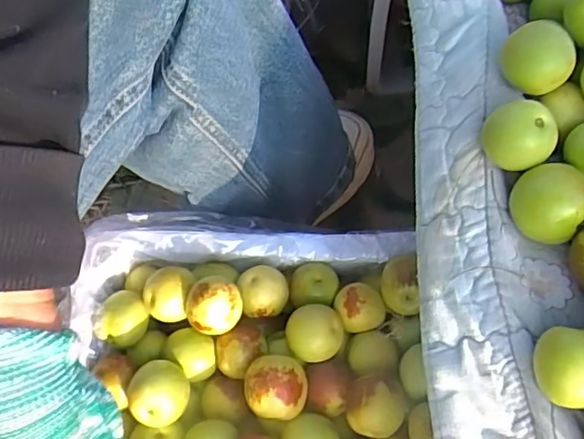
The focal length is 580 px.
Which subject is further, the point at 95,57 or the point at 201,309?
the point at 201,309

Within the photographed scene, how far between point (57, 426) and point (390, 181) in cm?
58.2

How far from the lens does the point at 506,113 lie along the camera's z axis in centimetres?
28.3

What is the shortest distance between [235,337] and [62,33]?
0.249 metres

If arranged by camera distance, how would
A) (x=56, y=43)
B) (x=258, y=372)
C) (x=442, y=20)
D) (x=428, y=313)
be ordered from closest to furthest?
1. (x=56, y=43)
2. (x=428, y=313)
3. (x=442, y=20)
4. (x=258, y=372)

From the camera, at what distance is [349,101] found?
727 mm

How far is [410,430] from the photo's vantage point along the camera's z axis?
0.374m

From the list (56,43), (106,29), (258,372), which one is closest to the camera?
(56,43)

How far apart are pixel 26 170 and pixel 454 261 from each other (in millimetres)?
202

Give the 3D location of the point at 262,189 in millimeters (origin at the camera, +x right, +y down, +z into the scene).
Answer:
(-25, -25, 486)

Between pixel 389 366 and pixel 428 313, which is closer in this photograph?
pixel 428 313

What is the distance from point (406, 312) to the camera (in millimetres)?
408

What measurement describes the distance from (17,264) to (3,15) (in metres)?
0.083

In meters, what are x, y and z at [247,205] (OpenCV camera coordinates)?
(-0.038, -0.012, 0.494)

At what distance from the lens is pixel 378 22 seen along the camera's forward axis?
634 mm

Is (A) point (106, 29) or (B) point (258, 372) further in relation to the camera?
(B) point (258, 372)

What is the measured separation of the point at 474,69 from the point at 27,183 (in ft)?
0.765

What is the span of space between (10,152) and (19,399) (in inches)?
3.31

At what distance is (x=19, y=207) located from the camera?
200mm

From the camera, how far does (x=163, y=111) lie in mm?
324

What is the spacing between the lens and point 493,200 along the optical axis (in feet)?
0.964

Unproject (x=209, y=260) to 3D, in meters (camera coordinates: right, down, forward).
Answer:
(-0.062, 0.031, 0.436)

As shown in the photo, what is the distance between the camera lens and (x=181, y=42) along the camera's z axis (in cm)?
30.3
